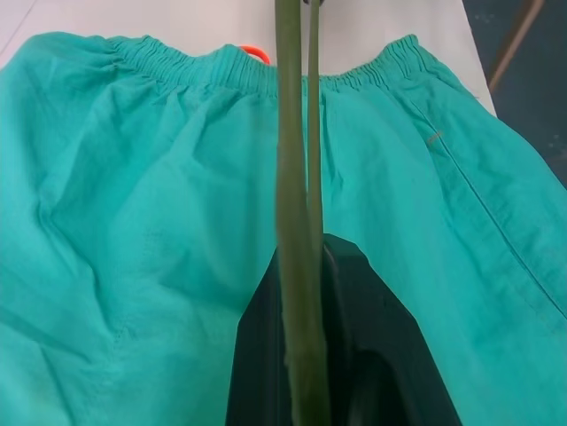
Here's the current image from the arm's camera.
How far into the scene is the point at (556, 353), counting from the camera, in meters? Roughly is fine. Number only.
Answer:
0.14
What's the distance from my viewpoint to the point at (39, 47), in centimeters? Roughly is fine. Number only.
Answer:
20
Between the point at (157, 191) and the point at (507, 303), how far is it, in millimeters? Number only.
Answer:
175
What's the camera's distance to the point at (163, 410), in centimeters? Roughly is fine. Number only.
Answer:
14
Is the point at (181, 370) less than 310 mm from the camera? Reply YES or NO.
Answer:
YES
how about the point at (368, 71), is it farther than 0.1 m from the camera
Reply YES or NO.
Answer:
YES
